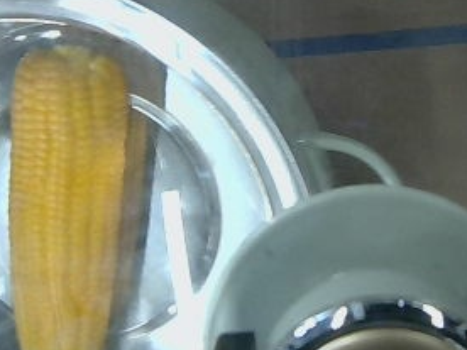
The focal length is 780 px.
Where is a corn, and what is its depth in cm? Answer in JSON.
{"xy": [70, 102], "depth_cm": 28.3}
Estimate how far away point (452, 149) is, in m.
0.43
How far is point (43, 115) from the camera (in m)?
0.28
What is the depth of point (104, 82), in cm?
28.4
